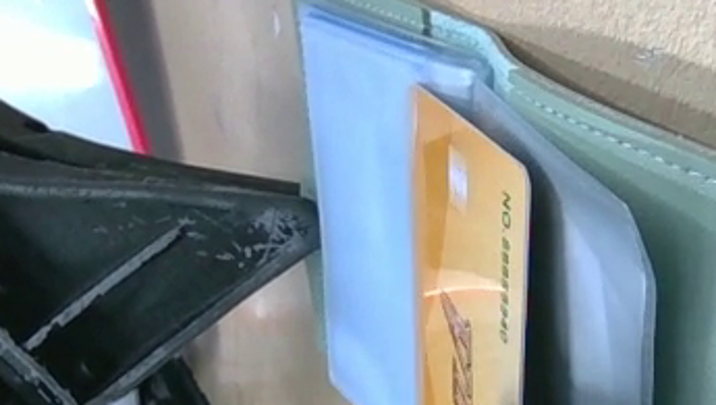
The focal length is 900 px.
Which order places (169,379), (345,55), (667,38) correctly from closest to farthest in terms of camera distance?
(667,38) < (345,55) < (169,379)

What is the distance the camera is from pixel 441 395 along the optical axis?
0.554ft

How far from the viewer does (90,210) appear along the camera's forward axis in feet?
0.778

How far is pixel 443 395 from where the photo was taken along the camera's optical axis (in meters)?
0.167

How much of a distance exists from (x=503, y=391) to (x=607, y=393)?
0.024 m

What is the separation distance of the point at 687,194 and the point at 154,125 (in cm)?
38.2

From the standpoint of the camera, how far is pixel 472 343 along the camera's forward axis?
152 mm

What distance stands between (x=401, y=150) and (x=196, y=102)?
8.51 inches

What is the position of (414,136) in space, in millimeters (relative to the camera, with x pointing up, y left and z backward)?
(12, -11, -168)

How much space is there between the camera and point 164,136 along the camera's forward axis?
17.49 inches

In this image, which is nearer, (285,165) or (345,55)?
(345,55)

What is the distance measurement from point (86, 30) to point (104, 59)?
2.0 centimetres

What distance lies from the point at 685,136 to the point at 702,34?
0.044 feet

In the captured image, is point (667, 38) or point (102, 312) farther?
point (102, 312)

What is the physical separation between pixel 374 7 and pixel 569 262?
3.20 inches

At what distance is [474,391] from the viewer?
15.3 centimetres

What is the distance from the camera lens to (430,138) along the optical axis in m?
0.160

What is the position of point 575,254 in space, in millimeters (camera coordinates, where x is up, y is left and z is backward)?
(-7, -31, -126)

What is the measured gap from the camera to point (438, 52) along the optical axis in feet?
0.539

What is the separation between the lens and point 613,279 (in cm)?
11.8

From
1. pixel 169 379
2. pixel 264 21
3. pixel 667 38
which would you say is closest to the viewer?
pixel 667 38

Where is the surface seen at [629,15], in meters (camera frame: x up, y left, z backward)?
(0.026, -0.038, -0.126)

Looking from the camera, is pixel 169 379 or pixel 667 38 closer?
pixel 667 38
